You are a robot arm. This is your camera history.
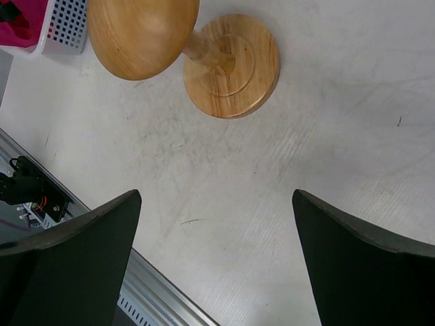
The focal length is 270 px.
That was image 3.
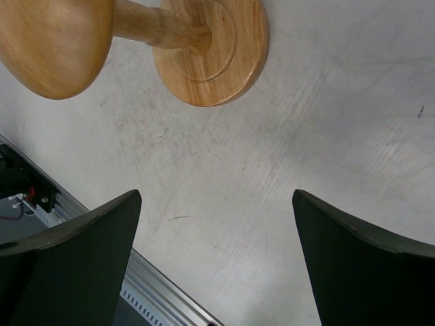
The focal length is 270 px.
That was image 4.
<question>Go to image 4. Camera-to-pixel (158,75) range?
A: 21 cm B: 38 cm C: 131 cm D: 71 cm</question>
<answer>B</answer>
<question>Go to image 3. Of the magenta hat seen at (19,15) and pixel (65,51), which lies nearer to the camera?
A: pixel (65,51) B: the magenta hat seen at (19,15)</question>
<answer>B</answer>
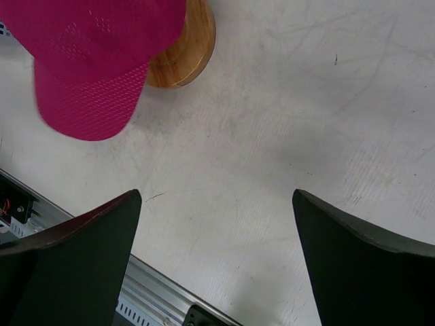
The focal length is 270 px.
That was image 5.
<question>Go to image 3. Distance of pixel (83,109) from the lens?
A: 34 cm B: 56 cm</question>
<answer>B</answer>
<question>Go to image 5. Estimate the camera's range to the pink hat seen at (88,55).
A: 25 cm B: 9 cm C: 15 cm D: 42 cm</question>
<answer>A</answer>
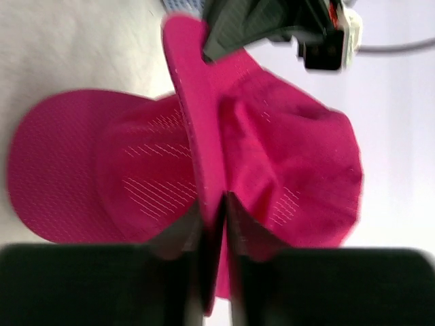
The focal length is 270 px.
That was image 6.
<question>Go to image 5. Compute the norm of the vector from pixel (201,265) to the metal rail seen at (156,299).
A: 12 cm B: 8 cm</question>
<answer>A</answer>
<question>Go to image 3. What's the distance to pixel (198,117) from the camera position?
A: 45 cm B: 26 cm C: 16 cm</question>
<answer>A</answer>
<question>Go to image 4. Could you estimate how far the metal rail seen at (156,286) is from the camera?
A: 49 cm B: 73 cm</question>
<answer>A</answer>
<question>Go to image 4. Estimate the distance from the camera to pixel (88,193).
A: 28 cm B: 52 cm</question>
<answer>B</answer>
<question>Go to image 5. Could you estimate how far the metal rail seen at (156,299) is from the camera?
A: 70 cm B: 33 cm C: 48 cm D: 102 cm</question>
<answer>C</answer>
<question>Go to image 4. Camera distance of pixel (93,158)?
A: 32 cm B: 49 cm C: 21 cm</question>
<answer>B</answer>
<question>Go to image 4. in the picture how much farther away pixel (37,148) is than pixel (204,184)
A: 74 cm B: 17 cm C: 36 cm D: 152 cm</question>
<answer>B</answer>
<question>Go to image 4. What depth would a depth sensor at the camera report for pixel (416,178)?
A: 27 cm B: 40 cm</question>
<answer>A</answer>
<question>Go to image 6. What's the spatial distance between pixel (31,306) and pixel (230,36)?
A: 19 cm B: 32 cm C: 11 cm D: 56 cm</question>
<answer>A</answer>
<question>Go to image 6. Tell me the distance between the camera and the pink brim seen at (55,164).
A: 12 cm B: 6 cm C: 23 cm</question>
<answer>C</answer>
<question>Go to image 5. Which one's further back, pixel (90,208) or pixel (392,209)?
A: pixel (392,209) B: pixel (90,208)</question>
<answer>B</answer>
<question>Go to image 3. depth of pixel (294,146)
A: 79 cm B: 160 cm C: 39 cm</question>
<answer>C</answer>
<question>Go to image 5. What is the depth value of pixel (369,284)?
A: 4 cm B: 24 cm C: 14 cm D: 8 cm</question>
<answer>D</answer>
